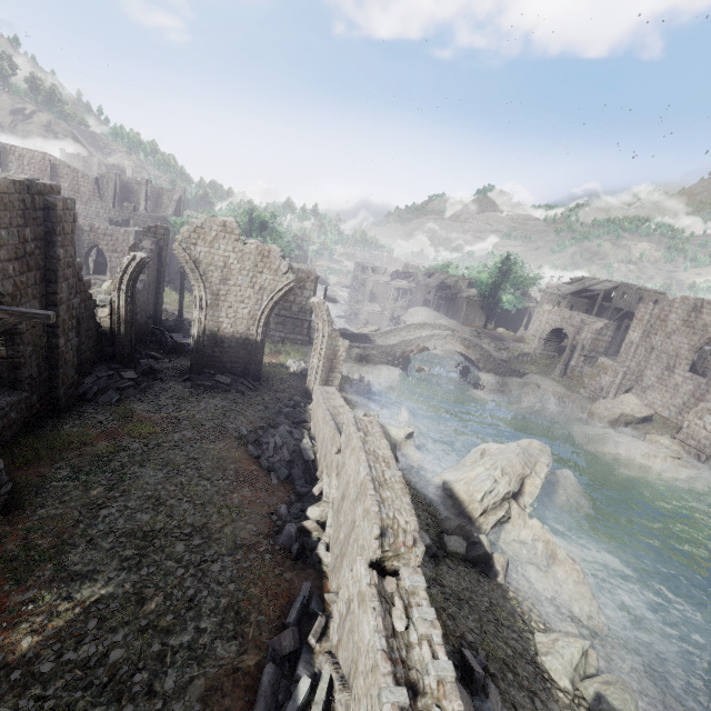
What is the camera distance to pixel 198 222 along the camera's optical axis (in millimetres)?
15453

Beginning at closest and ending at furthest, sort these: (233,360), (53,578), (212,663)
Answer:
(212,663) → (53,578) → (233,360)

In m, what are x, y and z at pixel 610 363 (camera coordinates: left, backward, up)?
(-22.73, -31.69, -0.74)

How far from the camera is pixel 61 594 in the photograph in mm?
6391

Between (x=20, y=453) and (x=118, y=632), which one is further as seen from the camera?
(x=20, y=453)

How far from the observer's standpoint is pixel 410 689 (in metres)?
3.83

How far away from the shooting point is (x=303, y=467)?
39.7 ft

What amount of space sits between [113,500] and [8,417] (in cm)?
435

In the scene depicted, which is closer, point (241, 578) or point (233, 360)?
point (241, 578)

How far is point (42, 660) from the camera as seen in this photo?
5402 millimetres

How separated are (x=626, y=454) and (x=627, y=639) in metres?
16.3

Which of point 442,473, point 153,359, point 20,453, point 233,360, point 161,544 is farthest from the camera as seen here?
point 153,359

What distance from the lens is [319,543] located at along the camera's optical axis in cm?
829

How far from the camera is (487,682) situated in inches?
250

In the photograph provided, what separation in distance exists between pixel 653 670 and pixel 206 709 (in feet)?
40.7

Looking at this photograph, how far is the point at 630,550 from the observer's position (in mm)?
16125

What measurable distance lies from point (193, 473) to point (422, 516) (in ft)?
25.2

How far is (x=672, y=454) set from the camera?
23.4 meters

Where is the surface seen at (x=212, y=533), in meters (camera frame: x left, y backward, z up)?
(3.35, -8.34, -4.18)

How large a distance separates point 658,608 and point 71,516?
63.0ft

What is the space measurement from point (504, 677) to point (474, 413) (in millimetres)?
23319

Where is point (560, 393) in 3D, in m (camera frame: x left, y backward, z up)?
(-19.62, -34.03, -3.67)

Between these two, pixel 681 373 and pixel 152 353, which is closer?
pixel 152 353
